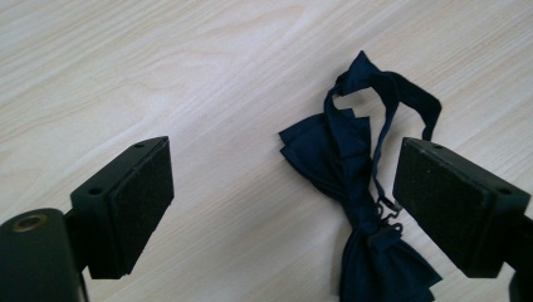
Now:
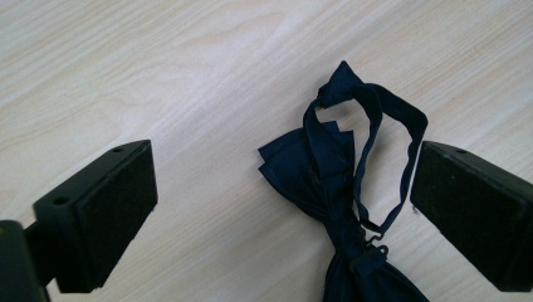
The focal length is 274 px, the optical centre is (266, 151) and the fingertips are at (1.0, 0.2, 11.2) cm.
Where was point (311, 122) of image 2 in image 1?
[330, 107]
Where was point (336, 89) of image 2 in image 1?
[355, 77]
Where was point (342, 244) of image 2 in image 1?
[360, 222]
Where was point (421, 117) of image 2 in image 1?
[435, 104]
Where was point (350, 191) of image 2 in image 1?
[367, 172]
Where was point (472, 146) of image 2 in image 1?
[478, 135]
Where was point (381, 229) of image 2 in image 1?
[396, 207]
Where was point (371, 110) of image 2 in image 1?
[387, 97]
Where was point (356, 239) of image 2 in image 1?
[373, 217]
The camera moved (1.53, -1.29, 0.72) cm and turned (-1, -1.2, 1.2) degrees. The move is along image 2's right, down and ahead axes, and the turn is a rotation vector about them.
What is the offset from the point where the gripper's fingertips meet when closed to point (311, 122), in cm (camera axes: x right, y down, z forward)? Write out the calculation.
In image 1: (330, 107)
Lens distortion: small
Corrected for the turn = (330, 107) rotated by (1, 1.2, -1.2) degrees = (335, 100)
Shift in x = 335 - 311 = 24 px
Pixels from centre = 335 - 266 = 69 px
Depth = (focal length * move right - pixels from centre * move ahead) / shift = (274 * 1.53 - 69 * 0.72) / 24 = (419.22 - 49.68) / 24 = 369.54 / 24 = 15.4 cm
Right of the camera = (x - centre x) * depth / focal length = (311 - 266) * 15.4 / 274 = 2.5 cm
Down from the camera = (y - centre y) * depth / focal length = (122 - 151) * 15.4 / 274 = -1.6 cm
From the fingertips = (right, down, depth) - fingertips = (2.5, -1.6, 15.4) - (1.0, 0.2, 11.2) = (1.5, -1.8, 4.2) cm
Between the fingers? no
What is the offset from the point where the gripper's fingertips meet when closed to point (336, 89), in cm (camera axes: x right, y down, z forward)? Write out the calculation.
In image 1: (355, 77)
Lens distortion: small
Corrected for the turn = (355, 77) rotated by (1, 1.2, -1.2) degrees = (360, 69)
Shift in x = 360 - 336 = 24 px
Pixels from centre = 360 - 266 = 94 px
Depth = (focal length * move right - pixels from centre * move ahead) / shift = (274 * 1.53 - 94 * 0.72) / 24 = (419.22 - 67.68) / 24 = 351.54 / 24 = 14.6 cm
Right of the camera = (x - centre x) * depth / focal length = (336 - 266) * 14.6 / 274 = 3.7 cm
Down from the camera = (y - centre y) * depth / focal length = (89 - 151) * 14.6 / 274 = -3.3 cm
From the fingertips = (right, down, depth) - fingertips = (3.7, -3.3, 14.6) - (1.0, 0.2, 11.2) = (2.7, -3.5, 3.4) cm
Between the fingers? no
